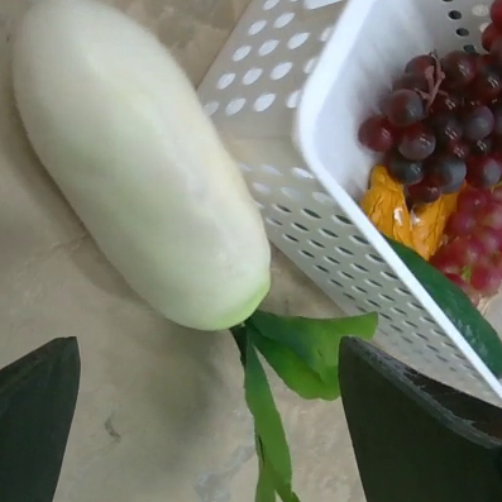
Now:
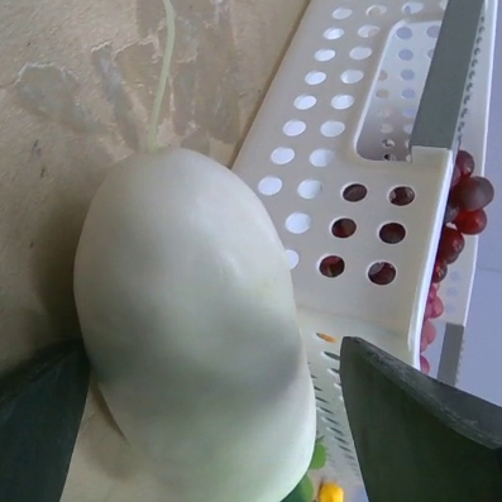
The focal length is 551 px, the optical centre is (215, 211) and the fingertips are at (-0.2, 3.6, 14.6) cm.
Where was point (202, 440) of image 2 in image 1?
[126, 226]
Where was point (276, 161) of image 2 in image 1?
[251, 32]
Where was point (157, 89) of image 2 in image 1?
out of view
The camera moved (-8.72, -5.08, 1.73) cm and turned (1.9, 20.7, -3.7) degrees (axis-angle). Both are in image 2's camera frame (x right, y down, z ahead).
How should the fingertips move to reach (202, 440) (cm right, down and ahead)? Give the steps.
Same point in image 1: (126, 226)
Lens distortion: small
Corrected for the turn = (126, 226) rotated by (-1.9, -20.7, 3.7) degrees = (-103, 234)
Shift in x = -103 - 202 = -305 px
Pixels from centre = -103 - 215 = -318 px
Depth = (focal length * move right - pixels from centre * move ahead) / shift = (551 * (-8.72) - (-318) * 1.73) / (-305) = (-4804.72 - (-550.14)) / (-305) = -4254.58 / (-305) = 13.9 cm
Right of the camera = (x - centre x) * depth / focal length = (202 - 215) * 13.9 / 551 = -0.3 cm
Down from the camera = (y - centre y) * depth / focal length = (440 - 211) * 13.9 / 551 = 5.8 cm
Offset = (right, down, depth) - fingertips = (-0.3, 5.8, 13.9) - (-0.2, 3.6, 14.6) = (-0.1, 2.2, -0.7) cm
Would closing now pinch that exact spot? maybe
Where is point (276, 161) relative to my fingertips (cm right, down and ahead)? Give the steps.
Same point in image 1: (251, 32)
Lens distortion: small
Corrected for the turn = (251, 32) rotated by (-1.9, -20.7, 3.7) degrees = (59, 42)
Shift in x = 59 - 276 = -217 px
Pixels from centre = 59 - 215 = -156 px
Depth = (focal length * move right - pixels from centre * move ahead) / shift = (551 * (-8.72) - (-156) * 1.73) / (-217) = (-4804.72 - (-269.88)) / (-217) = -4534.84 / (-217) = 20.9 cm
Right of the camera = (x - centre x) * depth / focal length = (276 - 215) * 20.9 / 551 = 2.3 cm
Down from the camera = (y - centre y) * depth / focal length = (161 - 211) * 20.9 / 551 = -1.9 cm
Offset = (right, down, depth) - fingertips = (2.3, -1.9, 20.9) - (-0.2, 3.6, 14.6) = (2.5, -5.5, 6.3) cm
Would closing now pinch that exact spot? no
